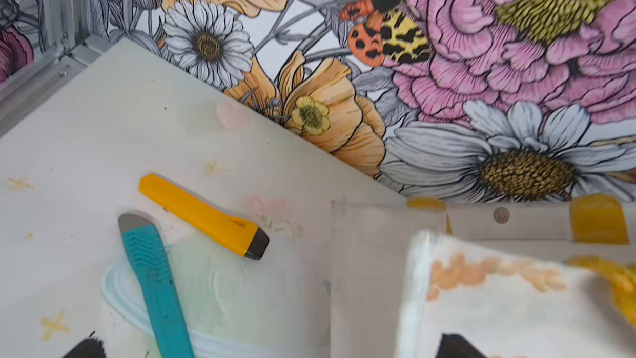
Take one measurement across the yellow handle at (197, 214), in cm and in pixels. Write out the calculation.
Actual size: about 13.1 cm
Endpoints: (139, 185), (251, 241)
Apparent size = sqrt((251 - 139)^2 + (241 - 185)^2) = 125 px
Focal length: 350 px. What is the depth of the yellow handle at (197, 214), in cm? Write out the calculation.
Depth = focal length * actual size / apparent size = 350 * 13.1 / 125 = 36.7 cm
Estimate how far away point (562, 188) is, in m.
0.450
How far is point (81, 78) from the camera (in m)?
0.423
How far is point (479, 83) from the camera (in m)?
0.390
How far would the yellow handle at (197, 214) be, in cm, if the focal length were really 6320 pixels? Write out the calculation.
Depth = focal length * actual size / apparent size = 6320 * 13.1 / 125 = 662.3 cm
